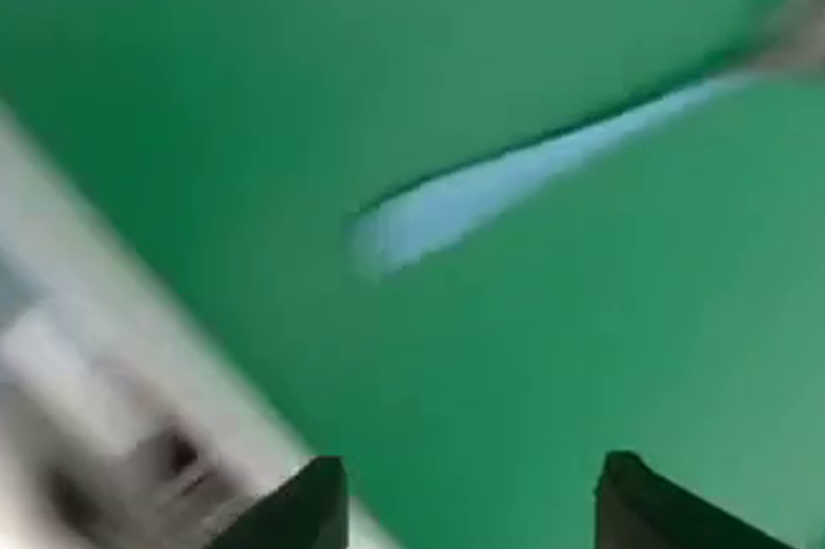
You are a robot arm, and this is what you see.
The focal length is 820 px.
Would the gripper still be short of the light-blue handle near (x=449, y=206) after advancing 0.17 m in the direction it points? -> No
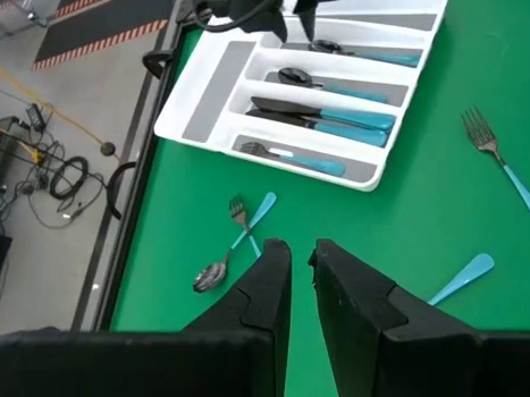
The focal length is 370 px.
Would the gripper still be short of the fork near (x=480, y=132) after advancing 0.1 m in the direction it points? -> Yes
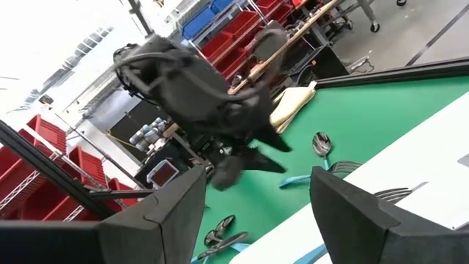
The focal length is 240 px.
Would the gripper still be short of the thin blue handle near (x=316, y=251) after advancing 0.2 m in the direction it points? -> No
